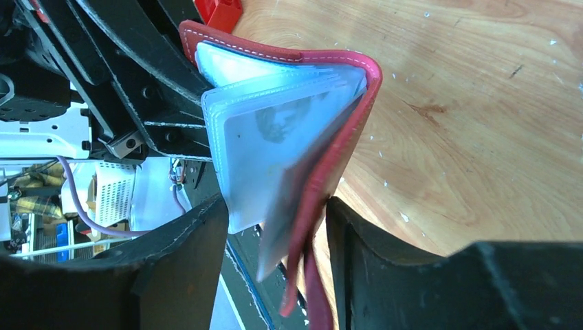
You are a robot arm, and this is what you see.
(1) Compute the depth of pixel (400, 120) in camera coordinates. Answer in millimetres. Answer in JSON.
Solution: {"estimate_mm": 198}
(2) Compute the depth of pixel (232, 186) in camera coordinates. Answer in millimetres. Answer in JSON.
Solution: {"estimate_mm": 120}
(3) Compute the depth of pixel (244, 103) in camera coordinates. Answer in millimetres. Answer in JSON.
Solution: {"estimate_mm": 100}
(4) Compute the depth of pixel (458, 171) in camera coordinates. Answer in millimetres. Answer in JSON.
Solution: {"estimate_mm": 170}
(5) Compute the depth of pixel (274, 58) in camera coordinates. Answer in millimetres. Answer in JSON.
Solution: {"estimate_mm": 116}
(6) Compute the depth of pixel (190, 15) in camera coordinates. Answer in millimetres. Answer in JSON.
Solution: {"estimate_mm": 143}
